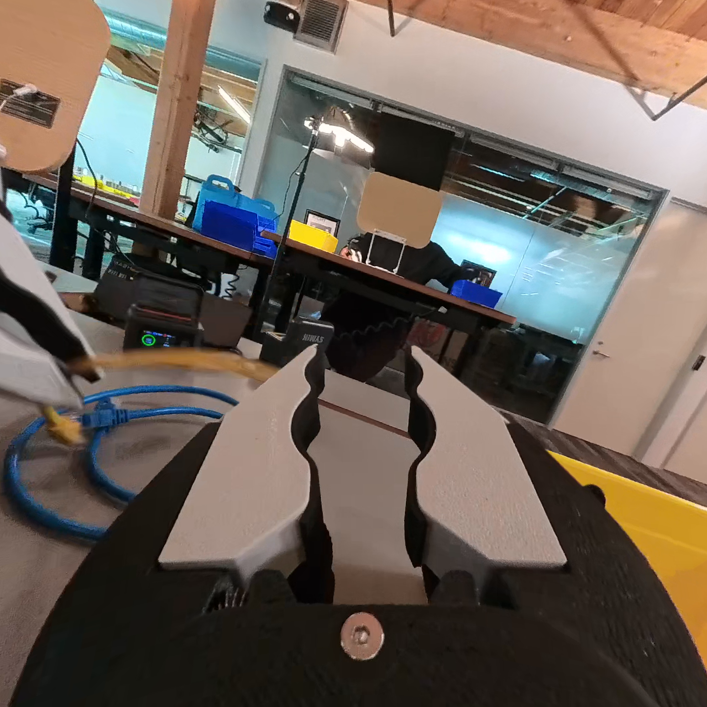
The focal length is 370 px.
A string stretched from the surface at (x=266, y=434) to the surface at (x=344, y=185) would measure 4.13 m.
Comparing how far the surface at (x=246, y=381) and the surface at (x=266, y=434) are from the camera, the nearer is the surface at (x=266, y=434).
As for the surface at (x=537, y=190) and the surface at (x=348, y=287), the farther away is the surface at (x=537, y=190).
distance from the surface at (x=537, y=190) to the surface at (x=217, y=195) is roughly 2.98 m
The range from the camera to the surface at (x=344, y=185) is 3.86 m.
